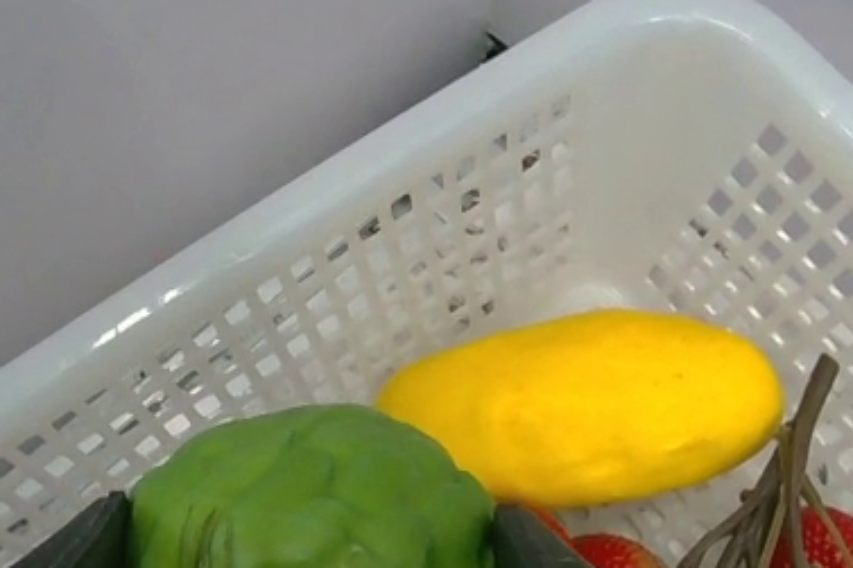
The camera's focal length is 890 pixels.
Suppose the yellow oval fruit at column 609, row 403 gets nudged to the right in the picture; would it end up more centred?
no
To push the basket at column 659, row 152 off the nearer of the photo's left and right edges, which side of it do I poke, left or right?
left
